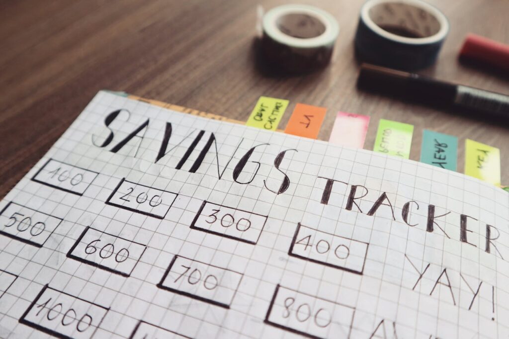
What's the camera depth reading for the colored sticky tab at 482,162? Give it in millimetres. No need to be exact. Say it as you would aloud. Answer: One hundred ninety-six millimetres.
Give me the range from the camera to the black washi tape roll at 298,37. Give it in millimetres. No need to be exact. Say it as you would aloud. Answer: Two hundred thirty-four millimetres.
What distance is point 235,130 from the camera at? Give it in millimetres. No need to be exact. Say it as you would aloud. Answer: One hundred ninety-nine millimetres.
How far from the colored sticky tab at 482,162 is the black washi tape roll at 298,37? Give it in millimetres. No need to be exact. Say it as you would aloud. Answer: Ninety-four millimetres.
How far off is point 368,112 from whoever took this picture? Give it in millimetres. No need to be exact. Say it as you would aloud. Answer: Two hundred thirteen millimetres.
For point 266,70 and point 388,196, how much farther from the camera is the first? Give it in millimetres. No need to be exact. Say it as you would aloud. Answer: Fifty-eight millimetres.
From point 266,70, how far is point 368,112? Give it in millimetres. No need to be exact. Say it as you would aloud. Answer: Forty-nine millimetres.
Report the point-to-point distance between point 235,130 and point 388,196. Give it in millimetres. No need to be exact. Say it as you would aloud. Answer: Sixty-one millimetres.
